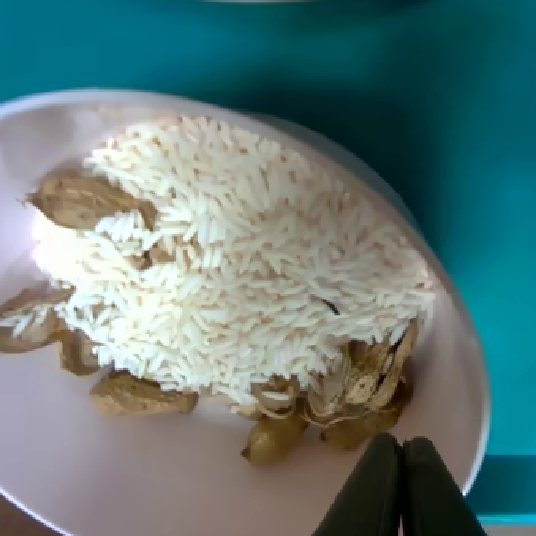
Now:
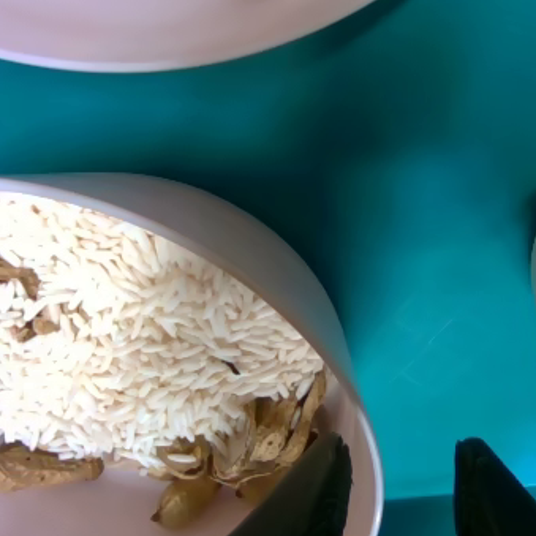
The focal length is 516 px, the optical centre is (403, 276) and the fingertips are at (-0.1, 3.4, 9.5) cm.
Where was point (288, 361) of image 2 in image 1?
[385, 305]
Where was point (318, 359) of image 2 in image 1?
[413, 305]
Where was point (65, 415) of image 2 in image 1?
[172, 344]
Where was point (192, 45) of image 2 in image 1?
out of view
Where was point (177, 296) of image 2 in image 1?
[286, 233]
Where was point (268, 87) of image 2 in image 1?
[363, 24]
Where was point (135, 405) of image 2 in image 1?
[237, 339]
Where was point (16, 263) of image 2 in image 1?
[136, 195]
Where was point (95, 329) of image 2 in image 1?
[206, 262]
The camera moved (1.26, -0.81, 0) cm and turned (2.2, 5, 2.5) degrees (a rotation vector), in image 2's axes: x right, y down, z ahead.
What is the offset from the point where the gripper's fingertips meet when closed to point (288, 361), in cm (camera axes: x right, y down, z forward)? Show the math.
In image 1: (385, 305)
Lens distortion: small
Without the rotation = (385, 305) rotated by (-2.2, -5, -2.5) degrees = (341, 327)
Disparity in x = 341 - 288 = 53 px
Pixels from centre = 341 - 403 = -62 px
Depth = (focal length * move right - pixels from centre * move ahead) / disparity = (516 * 1.26 - (-62) * 0) / 53 = (650.16 - 0) / 53 = 650.16 / 53 = 12.3 cm
Right of the camera = (x - centre x) * depth / focal length = (288 - 403) * 12.3 / 516 = -2.7 cm
Down from the camera = (y - centre y) * depth / focal length = (361 - 276) * 12.3 / 516 = 2.0 cm
Offset = (right, down, depth) - fingertips = (-2.7, 2.0, 12.3) - (-0.1, 3.4, 9.5) = (-2.6, -1.4, 2.8) cm
Is that point where the fingertips would close? no
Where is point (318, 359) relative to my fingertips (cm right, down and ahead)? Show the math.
In image 1: (413, 305)
Lens distortion: small
Without the rotation = (413, 305) rotated by (-2.2, -5, -2.5) degrees = (370, 326)
Disparity in x = 370 - 318 = 52 px
Pixels from centre = 370 - 403 = -33 px
Depth = (focal length * move right - pixels from centre * move ahead) / disparity = (516 * 1.26 - (-33) * 0) / 52 = (650.16 - 0) / 52 = 650.16 / 52 = 12.5 cm
Right of the camera = (x - centre x) * depth / focal length = (318 - 403) * 12.5 / 516 = -2.1 cm
Down from the camera = (y - centre y) * depth / focal length = (359 - 276) * 12.5 / 516 = 2.0 cm
Offset = (right, down, depth) - fingertips = (-2.1, 2.0, 12.5) - (-0.1, 3.4, 9.5) = (-2.0, -1.4, 3.0) cm
Is that point where the fingertips would close? no
